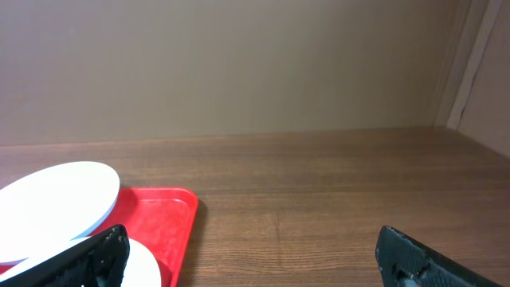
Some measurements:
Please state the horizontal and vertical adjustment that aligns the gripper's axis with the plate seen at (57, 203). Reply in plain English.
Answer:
The sideways and vertical offset from the gripper's axis to the plate seen at (57, 203) is 29.4 cm to the left and 17.2 cm down.
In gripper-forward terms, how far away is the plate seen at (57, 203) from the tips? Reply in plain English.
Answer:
Along where the gripper points, the separation between its tips and the plate seen at (57, 203) is 23.7 cm.
